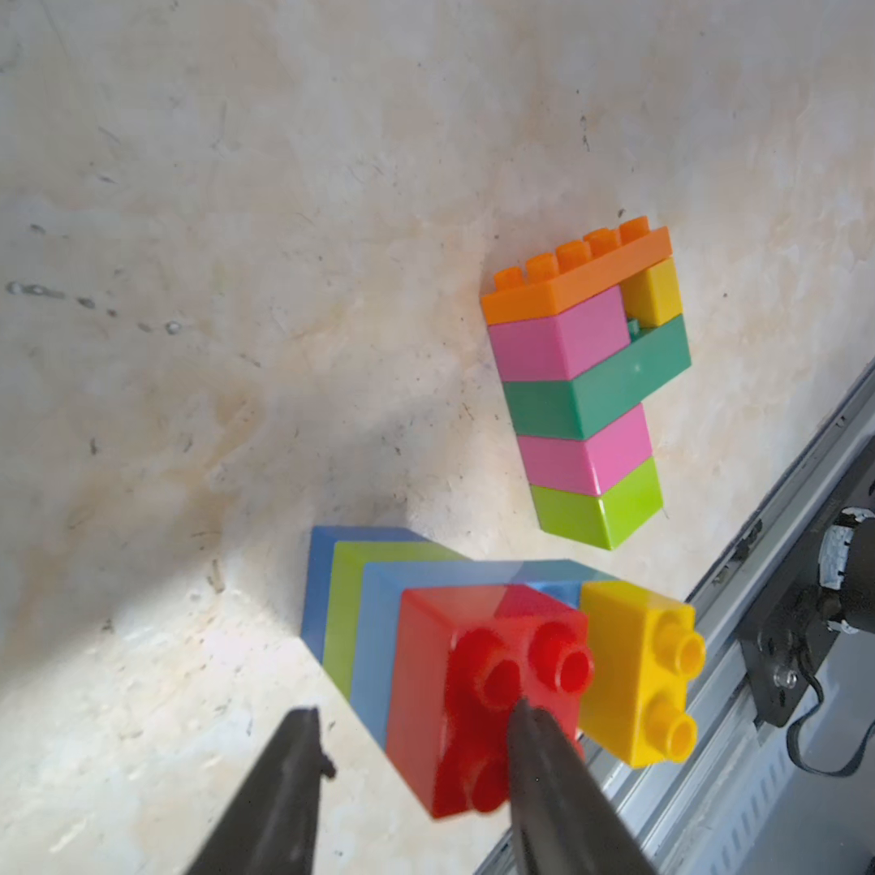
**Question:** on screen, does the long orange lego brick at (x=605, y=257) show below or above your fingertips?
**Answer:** above

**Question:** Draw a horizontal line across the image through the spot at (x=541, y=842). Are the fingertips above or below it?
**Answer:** above

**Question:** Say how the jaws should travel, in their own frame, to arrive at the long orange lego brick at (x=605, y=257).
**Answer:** right by 2.4 inches; up by 2.1 inches; forward by 4.1 inches

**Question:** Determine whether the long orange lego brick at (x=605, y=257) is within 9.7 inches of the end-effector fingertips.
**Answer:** yes

